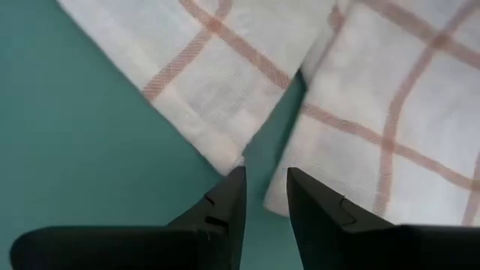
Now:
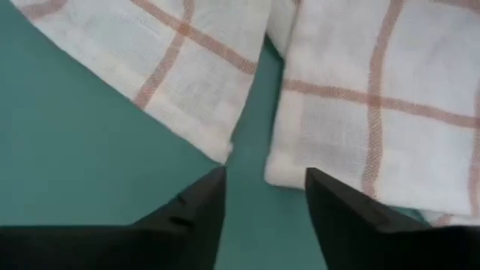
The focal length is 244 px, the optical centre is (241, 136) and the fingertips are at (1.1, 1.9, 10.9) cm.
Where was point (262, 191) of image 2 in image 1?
[259, 218]
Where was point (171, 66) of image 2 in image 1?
[191, 60]
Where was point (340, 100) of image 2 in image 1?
[356, 137]
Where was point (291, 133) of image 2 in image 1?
[302, 160]
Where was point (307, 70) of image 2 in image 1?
[329, 100]
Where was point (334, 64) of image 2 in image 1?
[356, 99]
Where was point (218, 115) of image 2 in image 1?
[235, 124]
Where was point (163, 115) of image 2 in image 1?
[173, 112]
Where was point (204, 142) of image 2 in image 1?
[212, 151]
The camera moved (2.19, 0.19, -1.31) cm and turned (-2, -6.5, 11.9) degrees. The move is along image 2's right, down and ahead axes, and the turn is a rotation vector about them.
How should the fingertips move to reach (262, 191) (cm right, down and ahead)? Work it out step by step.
Same point in image 1: (259, 218)
Lens distortion: small
Without the rotation = (259, 218) rotated by (2, 6.5, -11.9) degrees = (303, 202)
Shift in x = 303 - 262 = 41 px
Pixels from centre = 303 - 241 = 62 px
Depth = (focal length × move right - pixels from centre × move ahead) / shift = (244 × 2.19 - 62 × (-1.31)) / 41 = (534.36 - (-81.22)) / 41 = 615.58 / 41 = 15.0 cm
Right of the camera = (x - centre x) × depth / focal length = (262 - 241) × 15.0 / 244 = 1.3 cm
Down from the camera = (y - centre y) × depth / focal length = (191 - 136) × 15.0 / 244 = 3.4 cm
Offset = (right, down, depth) - fingertips = (1.3, 3.4, 15.0) - (1.1, 1.9, 10.9) = (0.2, 1.5, 4.1) cm
Would closing now pinch that exact spot? no
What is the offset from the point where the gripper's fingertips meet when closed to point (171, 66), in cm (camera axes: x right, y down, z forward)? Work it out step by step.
Same point in image 1: (191, 60)
Lens distortion: small
Without the rotation = (191, 60) rotated by (2, 6.5, -11.9) degrees = (204, 61)
Shift in x = 204 - 171 = 33 px
Pixels from centre = 204 - 241 = -37 px
Depth = (focal length × move right - pixels from centre × move ahead) / shift = (244 × 2.19 - (-37) × (-1.31)) / 33 = (534.36 - 48.47) / 33 = 485.89 / 33 = 14.7 cm
Right of the camera = (x - centre x) × depth / focal length = (171 - 241) × 14.7 / 244 = -4.2 cm
Down from the camera = (y - centre y) × depth / focal length = (66 - 136) × 14.7 / 244 = -4.2 cm
Offset = (right, down, depth) - fingertips = (-4.2, -4.2, 14.7) - (1.1, 1.9, 10.9) = (-5.3, -6.1, 3.8) cm
Would closing now pinch that exact spot? no
